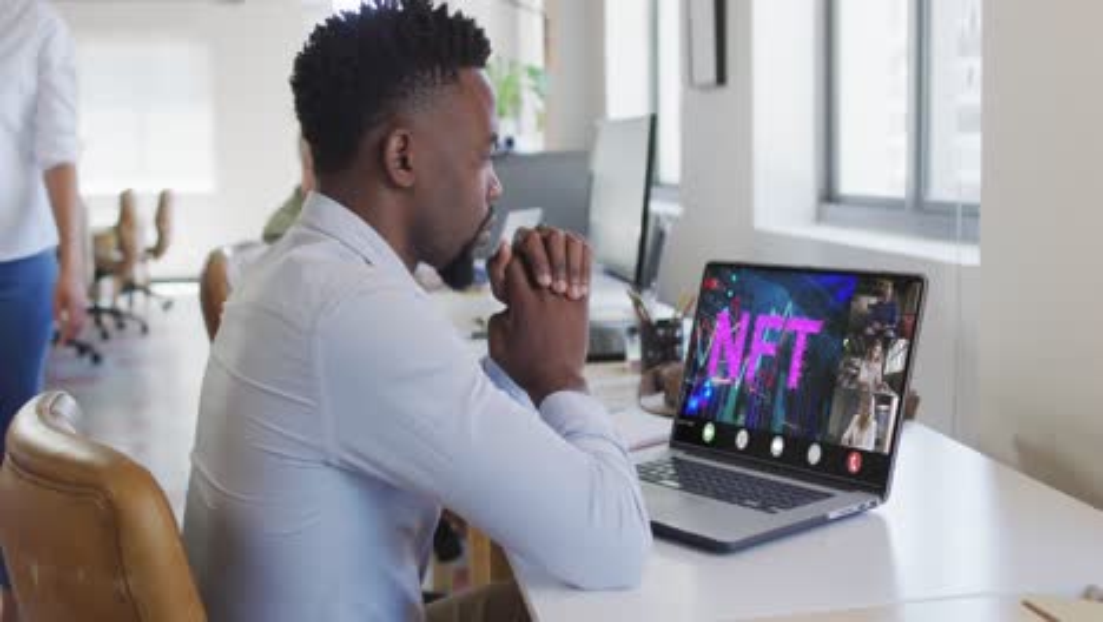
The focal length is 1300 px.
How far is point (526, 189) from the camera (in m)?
3.588
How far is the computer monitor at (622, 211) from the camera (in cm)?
284.6
